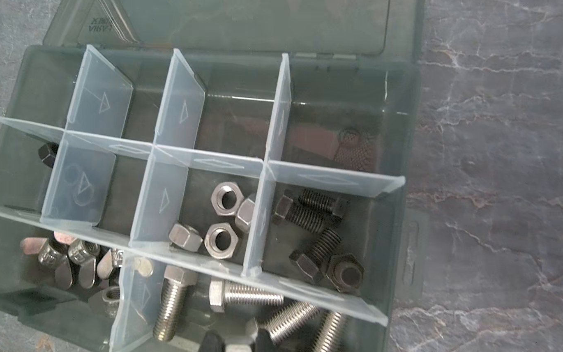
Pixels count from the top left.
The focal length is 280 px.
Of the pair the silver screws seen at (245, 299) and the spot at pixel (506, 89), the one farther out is the spot at pixel (506, 89).
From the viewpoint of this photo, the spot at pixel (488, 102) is 22 cm away.
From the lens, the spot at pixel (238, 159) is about 16 cm away.
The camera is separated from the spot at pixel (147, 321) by 18 cm.
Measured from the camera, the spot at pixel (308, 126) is 22 cm away.
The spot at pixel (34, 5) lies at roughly 29 cm from the camera.
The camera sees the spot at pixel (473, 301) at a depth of 19 cm.
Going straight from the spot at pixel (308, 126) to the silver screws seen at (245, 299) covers 13 cm.
